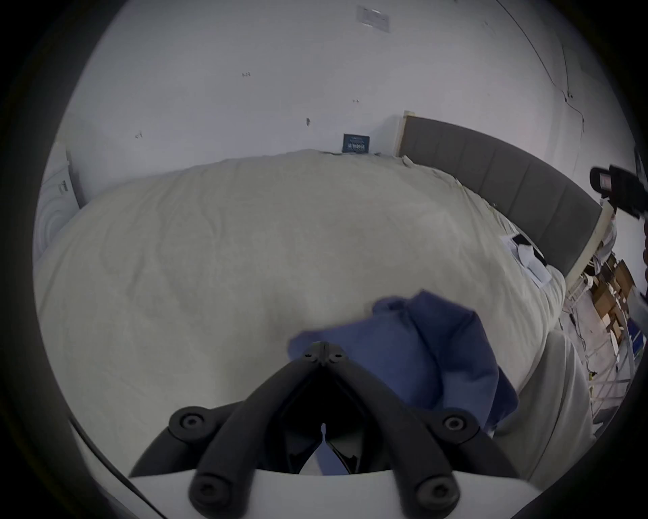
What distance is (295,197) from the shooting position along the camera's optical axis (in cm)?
44.2

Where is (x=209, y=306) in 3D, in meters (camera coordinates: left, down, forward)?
(0.144, 0.058, 0.208)

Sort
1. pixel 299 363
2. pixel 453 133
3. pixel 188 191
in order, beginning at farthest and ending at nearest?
pixel 453 133 > pixel 188 191 > pixel 299 363

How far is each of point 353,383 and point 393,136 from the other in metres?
1.39

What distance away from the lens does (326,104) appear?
0.83 metres

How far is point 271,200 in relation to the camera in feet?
1.38

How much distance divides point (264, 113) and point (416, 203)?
884 millimetres

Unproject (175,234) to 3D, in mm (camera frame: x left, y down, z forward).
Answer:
(293, -50, 301)

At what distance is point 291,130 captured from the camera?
2.899 feet

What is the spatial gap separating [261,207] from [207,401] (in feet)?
1.21

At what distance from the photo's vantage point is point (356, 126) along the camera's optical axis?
3.156 feet

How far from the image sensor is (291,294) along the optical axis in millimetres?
240

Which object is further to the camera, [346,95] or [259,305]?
[346,95]

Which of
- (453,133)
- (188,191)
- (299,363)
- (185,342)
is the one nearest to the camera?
(299,363)

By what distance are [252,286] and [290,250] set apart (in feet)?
0.29

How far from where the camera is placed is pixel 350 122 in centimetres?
93.7

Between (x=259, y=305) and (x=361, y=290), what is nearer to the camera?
(x=259, y=305)

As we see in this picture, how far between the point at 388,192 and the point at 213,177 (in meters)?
0.58

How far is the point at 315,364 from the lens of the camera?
8.3cm

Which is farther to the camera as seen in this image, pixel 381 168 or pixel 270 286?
pixel 381 168

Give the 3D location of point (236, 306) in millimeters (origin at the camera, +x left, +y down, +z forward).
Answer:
(108, 57, 215)

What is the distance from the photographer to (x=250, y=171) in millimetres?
603

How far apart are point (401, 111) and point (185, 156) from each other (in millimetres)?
1337
